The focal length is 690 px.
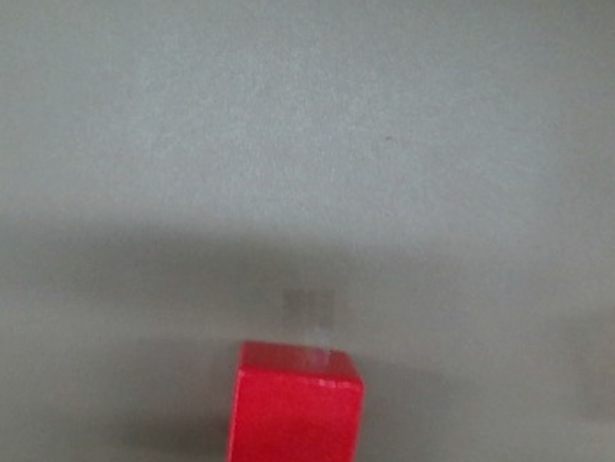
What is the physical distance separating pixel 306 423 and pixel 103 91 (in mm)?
160

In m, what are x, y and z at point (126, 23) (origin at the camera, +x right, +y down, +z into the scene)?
(-0.075, -0.085, 0.288)

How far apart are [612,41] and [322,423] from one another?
20.4 cm

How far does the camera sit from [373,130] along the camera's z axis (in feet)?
0.985

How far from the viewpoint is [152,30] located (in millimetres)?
289

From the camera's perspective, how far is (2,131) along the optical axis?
0.286m

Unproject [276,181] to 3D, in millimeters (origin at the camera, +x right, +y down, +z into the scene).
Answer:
(-14, -21, 298)

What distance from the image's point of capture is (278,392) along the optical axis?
0.812ft

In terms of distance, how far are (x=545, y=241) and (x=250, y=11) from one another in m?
0.162

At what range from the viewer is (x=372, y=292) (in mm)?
306

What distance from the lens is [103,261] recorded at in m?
0.294

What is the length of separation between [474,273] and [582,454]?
0.104m

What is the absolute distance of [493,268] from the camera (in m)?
0.310

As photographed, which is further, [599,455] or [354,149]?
[599,455]

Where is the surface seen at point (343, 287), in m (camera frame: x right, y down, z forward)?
(0.016, 0.026, 0.305)

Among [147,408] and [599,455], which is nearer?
[147,408]

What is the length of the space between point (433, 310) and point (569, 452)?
97 millimetres

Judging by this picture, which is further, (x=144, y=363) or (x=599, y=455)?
(x=599, y=455)

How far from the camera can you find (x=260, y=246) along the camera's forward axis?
300mm

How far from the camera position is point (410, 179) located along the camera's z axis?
0.303 meters

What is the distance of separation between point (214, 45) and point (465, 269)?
0.477 ft
